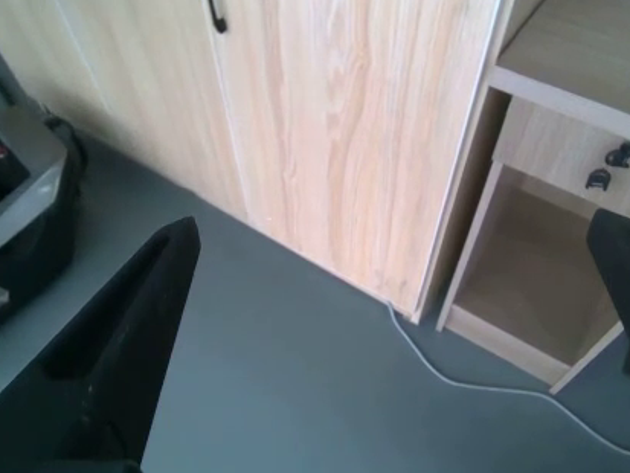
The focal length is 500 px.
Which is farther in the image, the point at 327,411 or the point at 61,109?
the point at 61,109

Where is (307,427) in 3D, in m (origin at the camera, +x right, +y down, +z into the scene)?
(-0.013, 0.377, 0.985)

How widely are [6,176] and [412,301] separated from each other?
86.0 centimetres

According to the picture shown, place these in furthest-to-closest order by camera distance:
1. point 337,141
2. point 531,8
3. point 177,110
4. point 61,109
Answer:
1. point 61,109
2. point 177,110
3. point 337,141
4. point 531,8

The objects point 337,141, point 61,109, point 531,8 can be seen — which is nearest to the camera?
point 531,8

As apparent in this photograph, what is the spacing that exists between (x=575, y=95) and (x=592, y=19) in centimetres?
16.2

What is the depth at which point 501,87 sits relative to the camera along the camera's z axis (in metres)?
0.585

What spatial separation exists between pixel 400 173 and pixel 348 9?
249mm

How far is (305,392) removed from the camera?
1026 millimetres

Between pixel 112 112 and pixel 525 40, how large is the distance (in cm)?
90.4

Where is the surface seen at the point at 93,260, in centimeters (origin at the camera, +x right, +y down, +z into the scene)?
(-51.4, 5.7, 121.1)

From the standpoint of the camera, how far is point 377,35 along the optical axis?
0.633 metres

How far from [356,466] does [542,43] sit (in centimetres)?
77.4

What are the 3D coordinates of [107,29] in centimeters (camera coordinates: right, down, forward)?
(-37.7, -37.7, 95.7)

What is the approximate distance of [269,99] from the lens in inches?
32.74

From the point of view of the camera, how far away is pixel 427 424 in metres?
0.984

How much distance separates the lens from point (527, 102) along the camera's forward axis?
22.98 inches

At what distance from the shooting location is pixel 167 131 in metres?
1.082

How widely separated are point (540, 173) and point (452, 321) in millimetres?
490

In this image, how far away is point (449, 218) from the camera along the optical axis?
0.790m

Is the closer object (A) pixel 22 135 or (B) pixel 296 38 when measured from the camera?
(B) pixel 296 38

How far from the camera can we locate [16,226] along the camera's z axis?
998 millimetres

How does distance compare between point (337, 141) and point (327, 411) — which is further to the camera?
point (327, 411)
